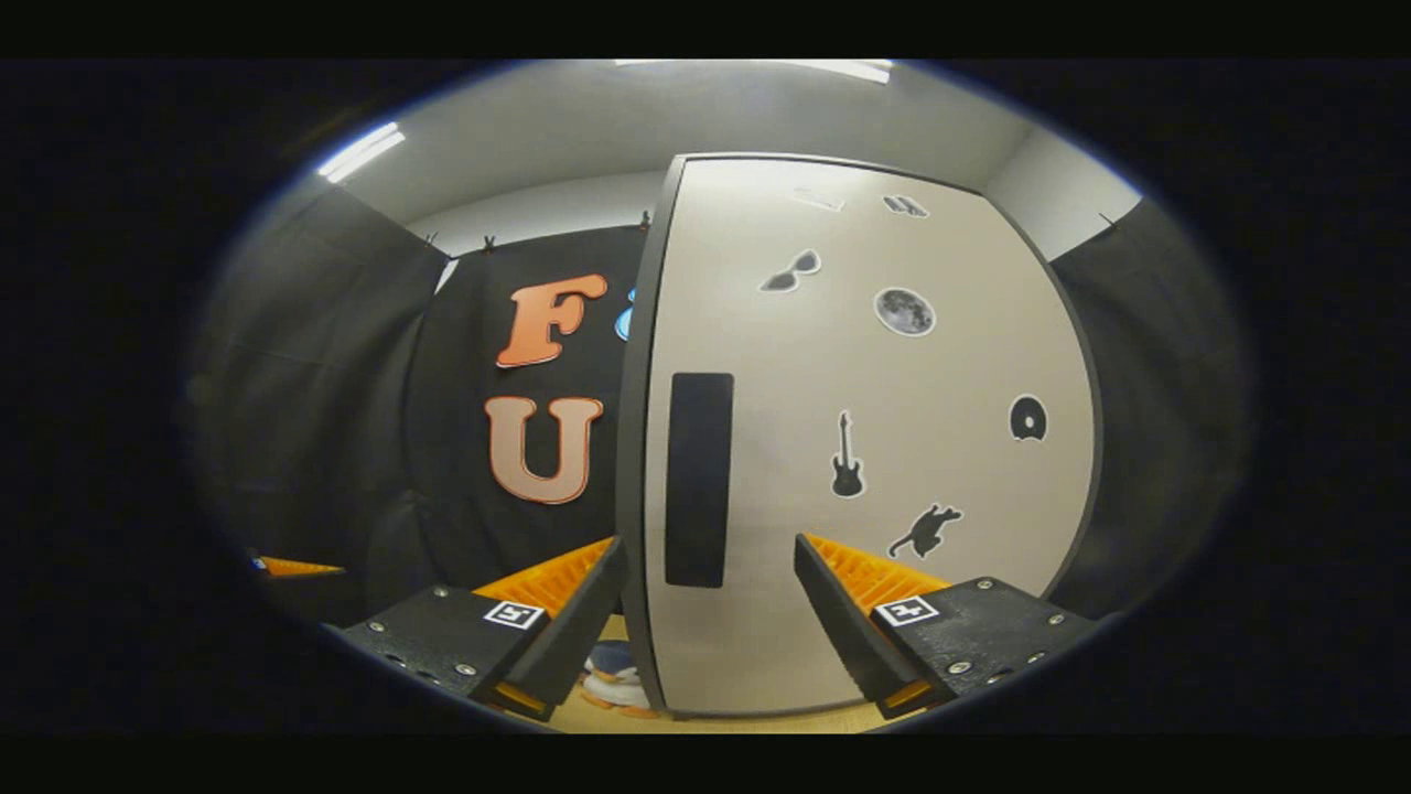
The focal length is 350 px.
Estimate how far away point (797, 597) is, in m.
0.180
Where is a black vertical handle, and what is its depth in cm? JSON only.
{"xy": [699, 480], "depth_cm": 20.5}
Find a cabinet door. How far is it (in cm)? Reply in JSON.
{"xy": [871, 441], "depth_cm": 20.2}
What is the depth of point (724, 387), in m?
0.219
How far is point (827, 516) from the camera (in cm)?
19.3
